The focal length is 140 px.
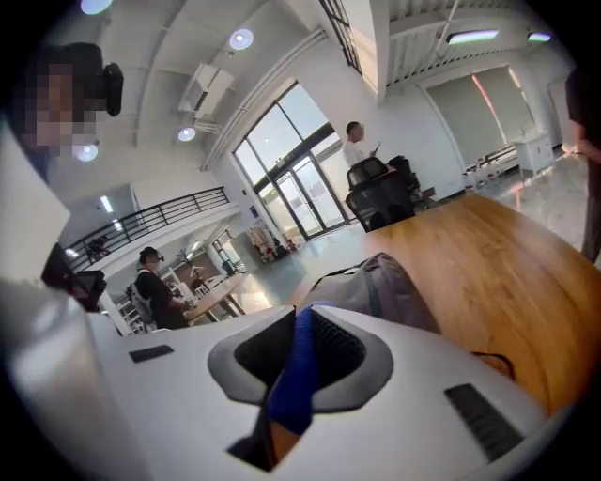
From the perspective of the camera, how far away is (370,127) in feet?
8.437

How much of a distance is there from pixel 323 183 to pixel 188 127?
4543 mm

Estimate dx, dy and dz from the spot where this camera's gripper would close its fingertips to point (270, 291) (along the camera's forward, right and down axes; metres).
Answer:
(2.761, -0.638, 1.123)

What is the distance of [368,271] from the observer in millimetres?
306

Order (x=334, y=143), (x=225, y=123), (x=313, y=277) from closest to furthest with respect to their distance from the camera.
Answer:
(x=313, y=277) → (x=334, y=143) → (x=225, y=123)

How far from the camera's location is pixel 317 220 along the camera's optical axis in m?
4.600

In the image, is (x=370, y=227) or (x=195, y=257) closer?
(x=370, y=227)

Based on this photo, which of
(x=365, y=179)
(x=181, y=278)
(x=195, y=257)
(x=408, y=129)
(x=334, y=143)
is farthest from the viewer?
(x=195, y=257)

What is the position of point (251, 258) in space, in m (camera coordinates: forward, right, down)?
(5.834, -2.139, 0.961)

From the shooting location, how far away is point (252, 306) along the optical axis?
2.626 metres

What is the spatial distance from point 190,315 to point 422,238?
2.274 meters

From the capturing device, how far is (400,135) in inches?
92.03

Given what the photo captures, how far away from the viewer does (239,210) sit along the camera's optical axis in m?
5.683

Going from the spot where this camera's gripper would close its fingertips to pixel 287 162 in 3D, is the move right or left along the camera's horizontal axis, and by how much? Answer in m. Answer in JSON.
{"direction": "left", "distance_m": 0.422}

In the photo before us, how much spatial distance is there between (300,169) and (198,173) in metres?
4.333

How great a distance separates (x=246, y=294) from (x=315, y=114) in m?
5.255

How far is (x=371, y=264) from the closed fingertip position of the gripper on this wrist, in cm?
30.9

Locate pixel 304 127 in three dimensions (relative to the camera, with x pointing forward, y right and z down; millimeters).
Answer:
(3539, 98, -3168)

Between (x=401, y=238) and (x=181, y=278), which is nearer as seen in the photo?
(x=401, y=238)

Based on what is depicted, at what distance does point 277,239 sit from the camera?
528.7 centimetres

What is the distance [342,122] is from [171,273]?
20.433ft

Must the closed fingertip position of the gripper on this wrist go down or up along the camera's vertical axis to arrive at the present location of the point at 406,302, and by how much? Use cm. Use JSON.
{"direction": "down", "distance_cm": 5.3}

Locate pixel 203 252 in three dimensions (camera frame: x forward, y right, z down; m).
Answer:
(6.463, -5.050, 0.822)

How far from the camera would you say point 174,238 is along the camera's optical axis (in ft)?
11.821

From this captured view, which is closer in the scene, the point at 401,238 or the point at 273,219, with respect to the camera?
the point at 401,238

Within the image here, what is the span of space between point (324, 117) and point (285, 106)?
1393 millimetres

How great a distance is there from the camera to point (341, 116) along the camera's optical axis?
2.758 metres
